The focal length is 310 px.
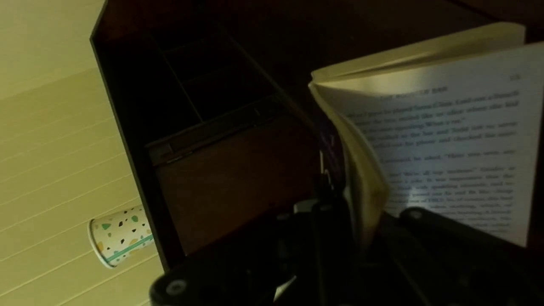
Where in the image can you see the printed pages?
(446, 153)

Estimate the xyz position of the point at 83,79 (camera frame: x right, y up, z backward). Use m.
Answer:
(-0.662, 0.263, -1.084)

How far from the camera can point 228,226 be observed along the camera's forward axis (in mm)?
365

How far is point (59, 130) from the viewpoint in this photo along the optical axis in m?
0.93

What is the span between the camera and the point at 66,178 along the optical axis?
2.649 feet

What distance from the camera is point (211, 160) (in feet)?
1.45

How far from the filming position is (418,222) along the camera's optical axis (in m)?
0.12

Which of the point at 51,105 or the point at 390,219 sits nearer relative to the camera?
the point at 390,219

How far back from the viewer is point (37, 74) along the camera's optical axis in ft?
3.44

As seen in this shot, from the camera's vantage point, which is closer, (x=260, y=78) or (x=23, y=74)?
(x=260, y=78)

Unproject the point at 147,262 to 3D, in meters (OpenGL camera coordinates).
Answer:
(-0.259, -0.220, -0.640)

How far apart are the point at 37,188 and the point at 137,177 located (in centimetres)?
57.4

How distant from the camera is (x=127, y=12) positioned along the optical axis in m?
0.67

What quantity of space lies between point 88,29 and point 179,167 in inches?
35.24

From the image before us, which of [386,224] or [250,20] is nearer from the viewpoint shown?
[386,224]

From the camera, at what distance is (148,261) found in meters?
0.64

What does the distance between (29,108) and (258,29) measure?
0.92 metres

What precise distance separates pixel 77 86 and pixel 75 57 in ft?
0.33
